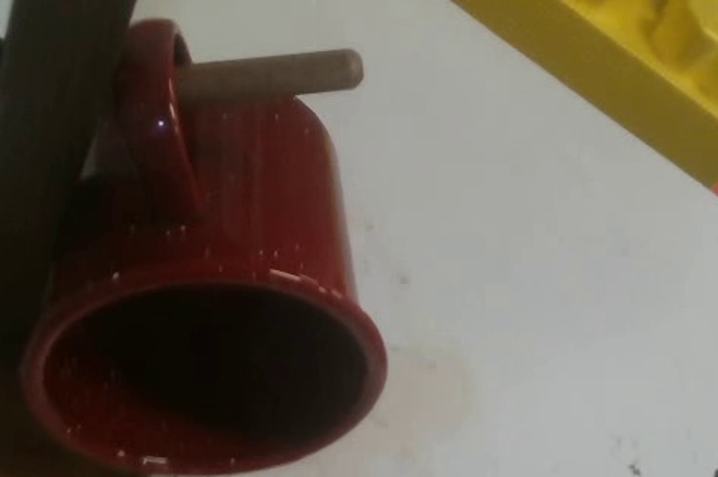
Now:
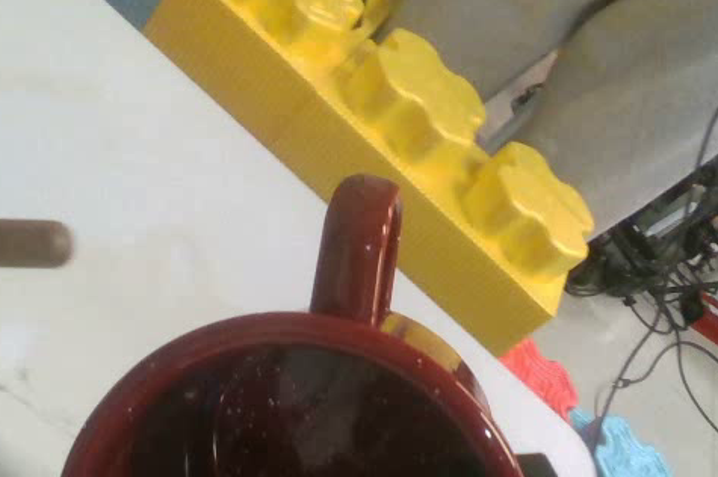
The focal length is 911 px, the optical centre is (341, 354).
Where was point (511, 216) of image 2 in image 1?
[705, 47]
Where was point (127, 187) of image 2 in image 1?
hidden
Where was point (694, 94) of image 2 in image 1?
out of view
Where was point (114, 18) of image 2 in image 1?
out of view
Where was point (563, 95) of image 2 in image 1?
out of view
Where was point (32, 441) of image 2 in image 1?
hidden
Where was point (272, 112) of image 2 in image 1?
out of view
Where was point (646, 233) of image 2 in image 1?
out of view
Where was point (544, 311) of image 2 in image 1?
out of view
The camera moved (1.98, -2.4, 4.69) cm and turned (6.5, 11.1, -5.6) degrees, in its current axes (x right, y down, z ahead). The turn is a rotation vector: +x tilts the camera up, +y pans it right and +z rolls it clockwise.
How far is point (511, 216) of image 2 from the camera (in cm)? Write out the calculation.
Match in image 1: (705, 47)
Lens distortion: small
Corrected for the turn = (705, 47) rotated by (-6.5, -11.1, 5.6) degrees = (526, 198)
Disparity in y = 198 - 216 = -18 px
Pixels from centre = 198 - 354 = -156 px
Depth = (focal length · move down - pixels from centre · move ahead) / disparity = (911 · (-2.4) - (-156) · 4.69) / (-18) = (-2186.4 - (-731.64)) / (-18) = -1454.76 / (-18) = 80.8 cm
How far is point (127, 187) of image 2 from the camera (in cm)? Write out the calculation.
Match in image 1: hidden, so can't triangulate
Estimated depth ≈ 44.4 cm
